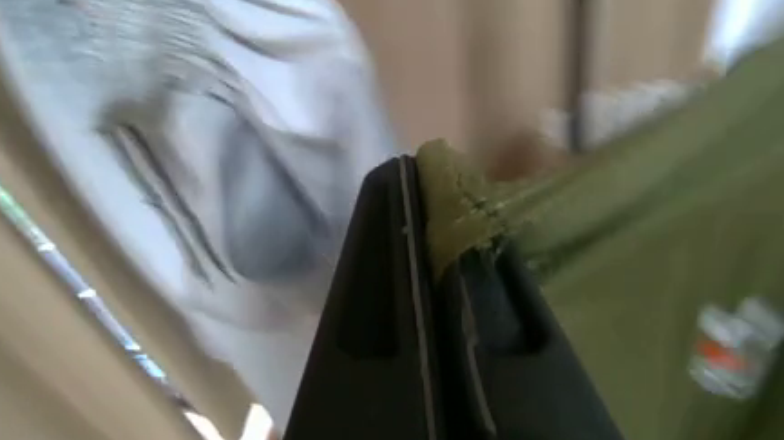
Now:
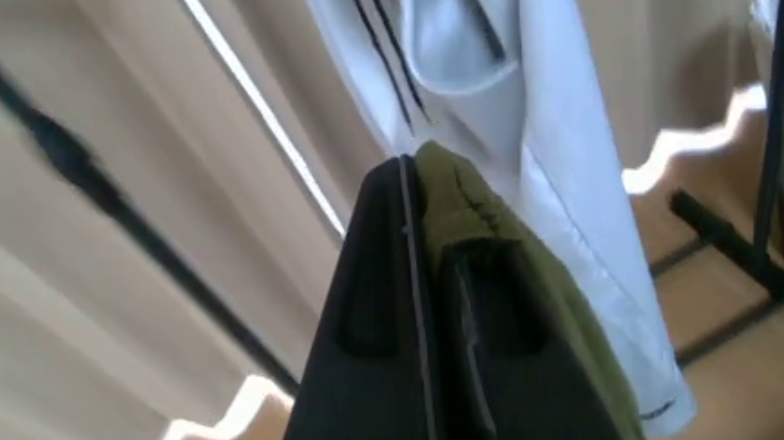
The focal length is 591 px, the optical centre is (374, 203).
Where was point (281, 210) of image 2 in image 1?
[60, 349]
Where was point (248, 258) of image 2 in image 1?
[19, 405]
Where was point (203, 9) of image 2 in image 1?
out of view
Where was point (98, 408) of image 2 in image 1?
out of view
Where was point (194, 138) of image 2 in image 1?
out of view
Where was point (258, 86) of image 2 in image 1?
[22, 215]
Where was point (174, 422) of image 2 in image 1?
out of view
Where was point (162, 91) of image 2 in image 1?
out of view
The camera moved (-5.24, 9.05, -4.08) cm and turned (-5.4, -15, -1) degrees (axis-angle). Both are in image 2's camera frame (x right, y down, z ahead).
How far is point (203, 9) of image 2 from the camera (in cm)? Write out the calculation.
Same point in image 1: out of view, so can't triangulate
Depth ≈ 64.0 cm
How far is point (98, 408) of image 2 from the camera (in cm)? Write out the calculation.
Same point in image 1: out of view, so can't triangulate
Depth ≈ 93.5 cm
